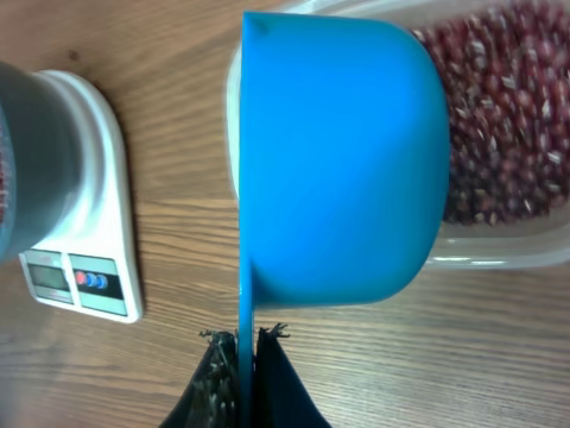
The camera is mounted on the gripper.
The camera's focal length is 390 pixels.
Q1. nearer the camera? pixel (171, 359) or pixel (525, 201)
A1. pixel (525, 201)

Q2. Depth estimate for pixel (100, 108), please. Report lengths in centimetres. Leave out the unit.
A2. 29.6

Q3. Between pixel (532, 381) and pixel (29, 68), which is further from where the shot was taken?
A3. pixel (29, 68)

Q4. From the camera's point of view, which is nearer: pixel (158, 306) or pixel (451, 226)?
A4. pixel (451, 226)

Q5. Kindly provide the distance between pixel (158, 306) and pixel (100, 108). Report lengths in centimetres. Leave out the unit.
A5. 17.2

